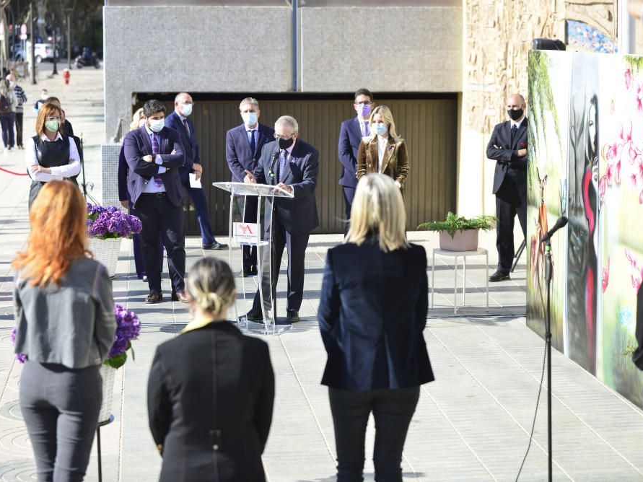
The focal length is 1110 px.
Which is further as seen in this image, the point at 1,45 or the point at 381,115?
the point at 1,45

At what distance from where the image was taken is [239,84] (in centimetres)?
1539

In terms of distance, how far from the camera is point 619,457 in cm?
702

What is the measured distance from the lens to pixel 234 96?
620 inches

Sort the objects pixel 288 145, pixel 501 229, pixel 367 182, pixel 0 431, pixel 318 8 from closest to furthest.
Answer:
1. pixel 367 182
2. pixel 0 431
3. pixel 288 145
4. pixel 501 229
5. pixel 318 8

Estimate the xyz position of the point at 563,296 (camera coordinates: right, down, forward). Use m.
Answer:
(2.02, 0.47, 9.27)

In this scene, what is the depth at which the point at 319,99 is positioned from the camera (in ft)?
52.2

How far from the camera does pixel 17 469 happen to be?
22.2 ft

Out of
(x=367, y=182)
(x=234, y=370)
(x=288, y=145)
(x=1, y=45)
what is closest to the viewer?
(x=234, y=370)

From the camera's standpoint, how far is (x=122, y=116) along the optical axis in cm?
1541

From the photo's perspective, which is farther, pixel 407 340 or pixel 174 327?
pixel 174 327

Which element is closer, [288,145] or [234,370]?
[234,370]

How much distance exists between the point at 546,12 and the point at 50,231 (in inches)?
382

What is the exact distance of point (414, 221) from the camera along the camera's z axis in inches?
648

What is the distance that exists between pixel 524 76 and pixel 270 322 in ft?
18.0

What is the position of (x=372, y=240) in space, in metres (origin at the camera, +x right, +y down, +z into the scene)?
(0.23, 0.00, 5.08)

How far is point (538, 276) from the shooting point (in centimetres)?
976

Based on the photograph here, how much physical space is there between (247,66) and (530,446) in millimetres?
9270

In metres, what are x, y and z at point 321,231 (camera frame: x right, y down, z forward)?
(0.00, -0.13, 16.13)

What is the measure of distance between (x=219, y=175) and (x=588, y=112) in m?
7.99

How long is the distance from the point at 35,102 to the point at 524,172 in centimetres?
4190

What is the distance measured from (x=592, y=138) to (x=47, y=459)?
16.7ft

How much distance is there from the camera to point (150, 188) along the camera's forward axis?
11.0 meters
